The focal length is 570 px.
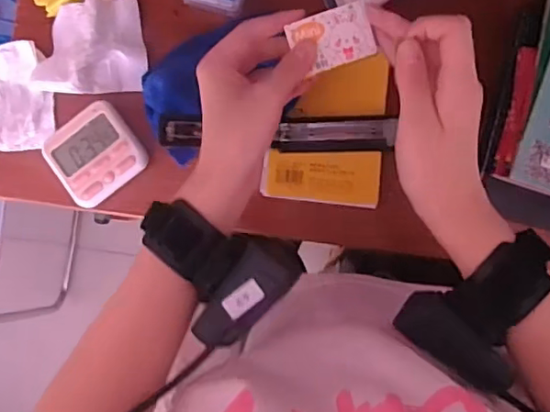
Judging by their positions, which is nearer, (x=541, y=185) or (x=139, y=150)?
(x=541, y=185)

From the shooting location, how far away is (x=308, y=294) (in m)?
0.469

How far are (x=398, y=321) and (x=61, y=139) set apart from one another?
0.346 metres

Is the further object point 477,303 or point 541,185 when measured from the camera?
point 541,185

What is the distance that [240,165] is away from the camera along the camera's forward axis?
1.143 feet

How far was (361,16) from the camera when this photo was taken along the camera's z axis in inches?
14.59

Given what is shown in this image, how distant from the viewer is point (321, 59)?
37.7 cm

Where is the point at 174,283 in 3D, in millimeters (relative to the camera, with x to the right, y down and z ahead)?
(-64, 49, 364)

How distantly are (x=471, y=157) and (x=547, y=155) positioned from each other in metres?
0.115

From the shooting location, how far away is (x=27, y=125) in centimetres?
53.5

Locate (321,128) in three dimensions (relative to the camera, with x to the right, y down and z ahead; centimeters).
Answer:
(4.1, -6.9, 49.6)

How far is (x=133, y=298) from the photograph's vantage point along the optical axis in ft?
1.172

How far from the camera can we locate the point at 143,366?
1.159 ft

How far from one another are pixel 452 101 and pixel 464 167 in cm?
4.0

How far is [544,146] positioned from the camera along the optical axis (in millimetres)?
420

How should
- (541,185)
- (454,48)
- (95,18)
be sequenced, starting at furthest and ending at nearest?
(95,18), (541,185), (454,48)

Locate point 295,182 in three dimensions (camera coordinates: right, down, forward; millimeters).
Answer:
(18, -23, 522)

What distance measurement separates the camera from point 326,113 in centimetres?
49.5

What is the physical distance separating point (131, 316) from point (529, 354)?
24.5cm

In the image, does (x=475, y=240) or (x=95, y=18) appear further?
(x=95, y=18)

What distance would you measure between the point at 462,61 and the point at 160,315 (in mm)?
239

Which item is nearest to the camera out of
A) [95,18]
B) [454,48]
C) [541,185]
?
[454,48]

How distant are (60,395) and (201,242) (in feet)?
0.396
